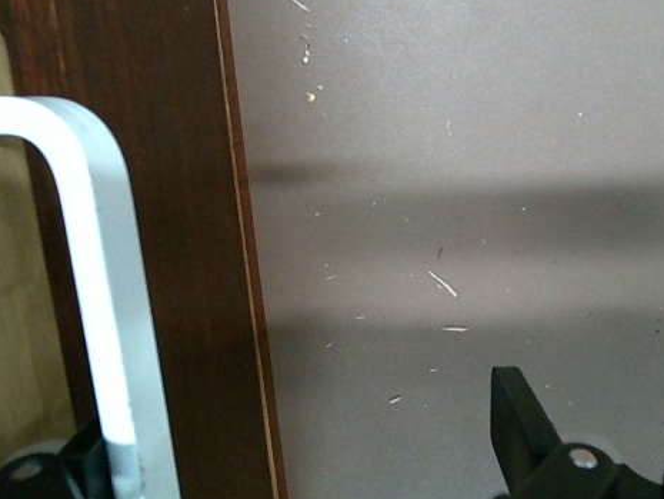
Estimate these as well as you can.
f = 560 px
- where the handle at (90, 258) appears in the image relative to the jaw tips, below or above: above
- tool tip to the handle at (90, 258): 85 millimetres
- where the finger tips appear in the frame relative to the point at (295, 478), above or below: above
